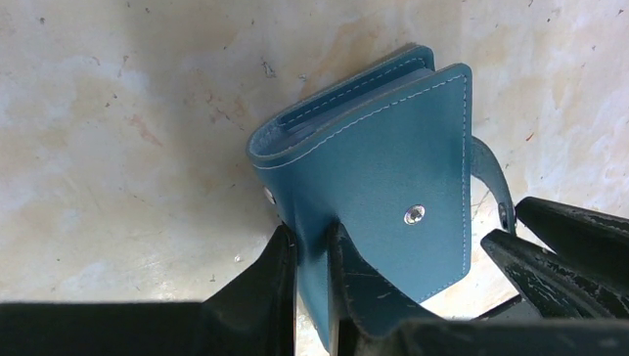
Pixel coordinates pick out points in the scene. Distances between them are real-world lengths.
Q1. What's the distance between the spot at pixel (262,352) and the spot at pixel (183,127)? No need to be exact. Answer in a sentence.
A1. I get 81 mm.

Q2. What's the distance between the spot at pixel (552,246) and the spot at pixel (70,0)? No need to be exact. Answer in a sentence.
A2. I get 156 mm.

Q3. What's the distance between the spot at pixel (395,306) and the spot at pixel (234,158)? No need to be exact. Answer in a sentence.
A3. I get 74 mm.

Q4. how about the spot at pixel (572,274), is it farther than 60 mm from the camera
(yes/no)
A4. yes

